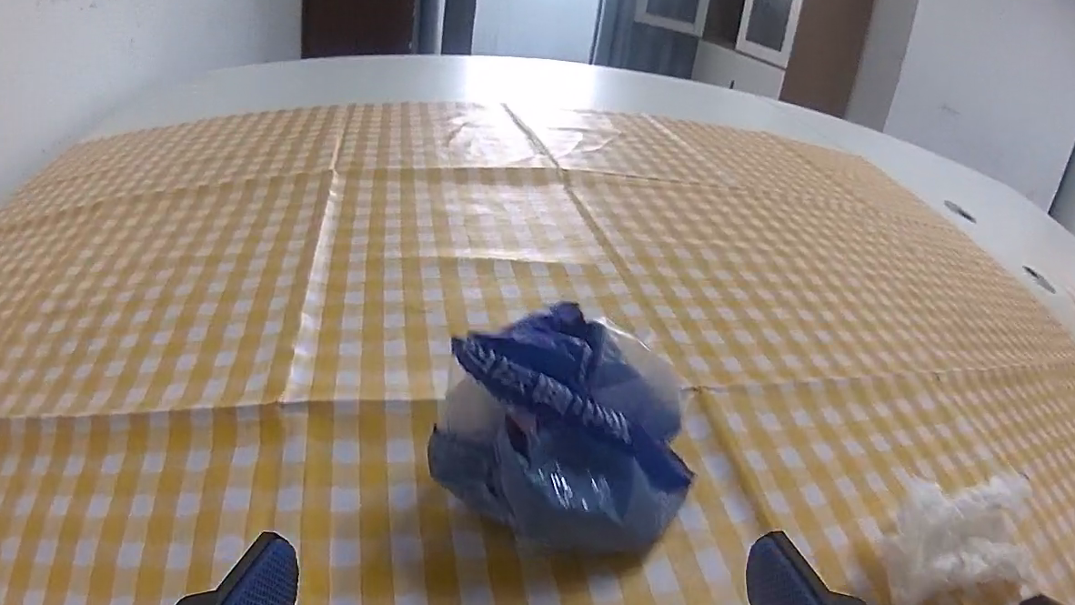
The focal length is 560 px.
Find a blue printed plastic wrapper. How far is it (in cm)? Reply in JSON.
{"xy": [556, 430], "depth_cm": 15.7}
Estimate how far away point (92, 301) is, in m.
0.266
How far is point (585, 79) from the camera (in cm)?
81.0
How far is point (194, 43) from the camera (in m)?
0.888
